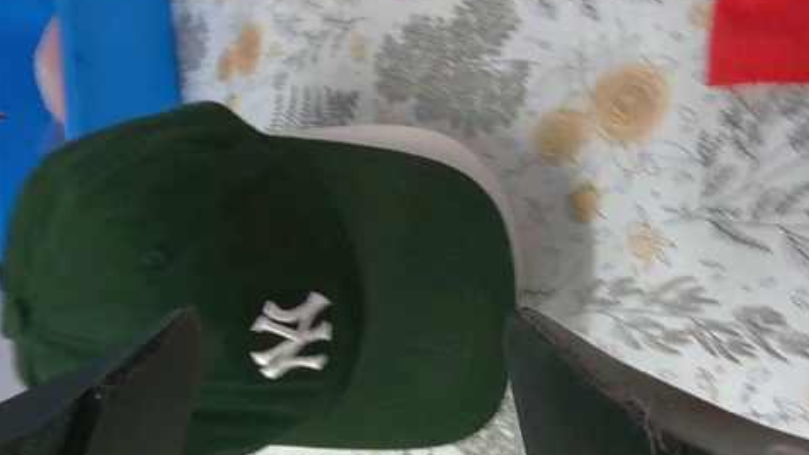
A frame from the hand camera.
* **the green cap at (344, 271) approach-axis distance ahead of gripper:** 93 millimetres
